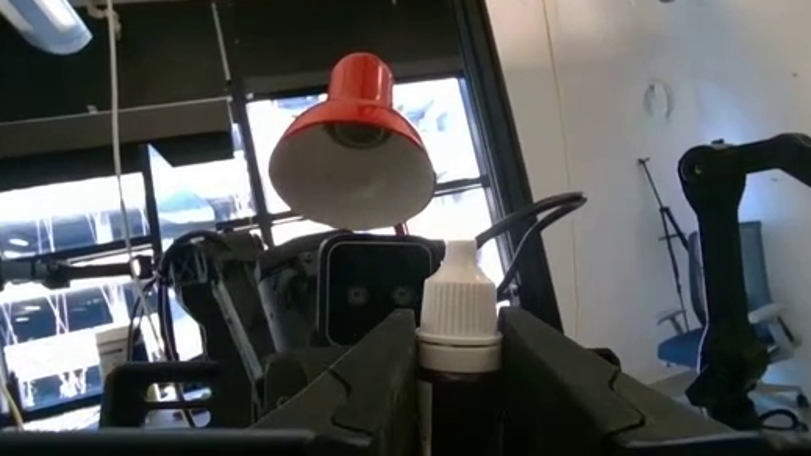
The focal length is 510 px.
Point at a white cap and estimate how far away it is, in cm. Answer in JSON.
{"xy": [458, 294], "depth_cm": 9.3}
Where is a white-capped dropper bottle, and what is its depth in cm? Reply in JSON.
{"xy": [461, 397], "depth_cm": 8.8}
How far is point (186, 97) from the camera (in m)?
2.779
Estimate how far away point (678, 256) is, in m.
3.116
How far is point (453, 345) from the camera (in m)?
0.089
